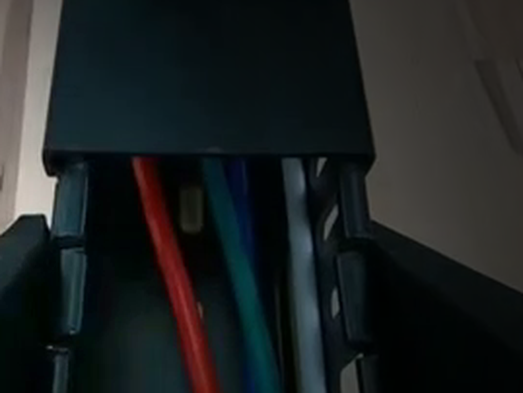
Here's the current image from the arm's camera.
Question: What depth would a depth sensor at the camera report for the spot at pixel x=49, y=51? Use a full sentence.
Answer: Measured from the camera, the spot at pixel x=49, y=51 is 160 mm away.

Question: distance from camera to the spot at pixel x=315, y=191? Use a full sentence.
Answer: The spot at pixel x=315, y=191 appears at a camera distance of 103 mm.

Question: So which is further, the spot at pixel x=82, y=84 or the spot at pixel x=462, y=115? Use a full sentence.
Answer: Looking at the spot at pixel x=82, y=84 and the spot at pixel x=462, y=115, the one further back is the spot at pixel x=462, y=115.

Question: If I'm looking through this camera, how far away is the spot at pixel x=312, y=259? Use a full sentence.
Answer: Looking through the camera, the spot at pixel x=312, y=259 is about 103 mm away.

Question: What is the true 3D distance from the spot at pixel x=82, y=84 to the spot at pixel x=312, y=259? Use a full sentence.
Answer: Going straight from the spot at pixel x=82, y=84 to the spot at pixel x=312, y=259 covers 45 mm.

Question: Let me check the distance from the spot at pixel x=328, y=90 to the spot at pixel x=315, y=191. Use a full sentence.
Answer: As the crow flies, the spot at pixel x=328, y=90 to the spot at pixel x=315, y=191 is 16 mm.

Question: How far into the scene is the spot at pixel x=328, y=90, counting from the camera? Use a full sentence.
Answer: From the viewpoint of this photo, the spot at pixel x=328, y=90 is 100 mm away.

